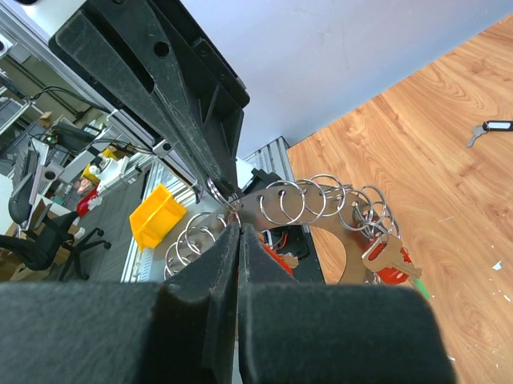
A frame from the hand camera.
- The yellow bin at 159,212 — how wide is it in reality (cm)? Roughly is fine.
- 16 cm
